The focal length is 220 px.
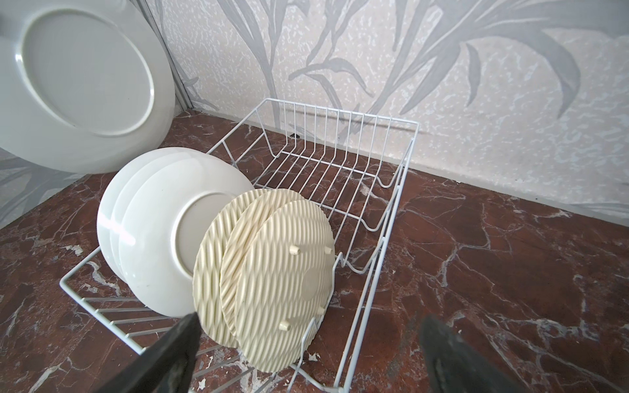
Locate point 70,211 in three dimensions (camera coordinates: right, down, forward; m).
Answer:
(-0.535, 0.029, 0.499)

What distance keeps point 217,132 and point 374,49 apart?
0.468 m

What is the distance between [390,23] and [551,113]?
299 mm

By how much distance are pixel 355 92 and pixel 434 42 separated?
0.164m

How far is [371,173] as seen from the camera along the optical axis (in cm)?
49.2

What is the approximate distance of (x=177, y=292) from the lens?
259 millimetres

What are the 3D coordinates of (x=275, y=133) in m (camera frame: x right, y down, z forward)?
(-0.090, -0.170, 0.628)

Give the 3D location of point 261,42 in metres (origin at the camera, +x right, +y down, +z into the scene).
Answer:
(-0.109, -0.346, 0.526)

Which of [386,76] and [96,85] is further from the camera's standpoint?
[386,76]

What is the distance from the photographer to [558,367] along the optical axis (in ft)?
0.863

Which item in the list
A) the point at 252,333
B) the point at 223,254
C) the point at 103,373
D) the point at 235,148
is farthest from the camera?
the point at 235,148

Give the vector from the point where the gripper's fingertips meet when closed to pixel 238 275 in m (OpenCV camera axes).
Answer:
(-0.067, 0.019, 0.118)

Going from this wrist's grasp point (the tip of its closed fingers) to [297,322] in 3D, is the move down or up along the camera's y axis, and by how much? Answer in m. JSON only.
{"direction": "down", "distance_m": 0.077}

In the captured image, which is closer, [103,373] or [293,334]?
[293,334]

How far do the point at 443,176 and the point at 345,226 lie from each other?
0.845 ft

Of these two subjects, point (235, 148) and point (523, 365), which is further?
point (235, 148)

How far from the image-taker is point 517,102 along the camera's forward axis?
0.372 meters

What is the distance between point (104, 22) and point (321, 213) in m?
0.308

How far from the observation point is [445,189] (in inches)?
17.62

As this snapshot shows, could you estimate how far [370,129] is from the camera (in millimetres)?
530

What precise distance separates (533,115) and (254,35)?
1.893ft

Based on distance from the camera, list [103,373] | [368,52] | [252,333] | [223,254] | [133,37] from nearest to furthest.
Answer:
[252,333] < [223,254] < [133,37] < [103,373] < [368,52]

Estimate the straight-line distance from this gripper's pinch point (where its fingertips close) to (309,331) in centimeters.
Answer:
19.7

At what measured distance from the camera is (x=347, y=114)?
21.18 inches

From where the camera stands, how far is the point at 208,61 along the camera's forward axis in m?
0.644

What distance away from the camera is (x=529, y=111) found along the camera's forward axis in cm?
37.2

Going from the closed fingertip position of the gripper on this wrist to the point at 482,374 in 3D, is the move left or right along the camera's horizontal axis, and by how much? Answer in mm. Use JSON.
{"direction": "right", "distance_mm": 49}
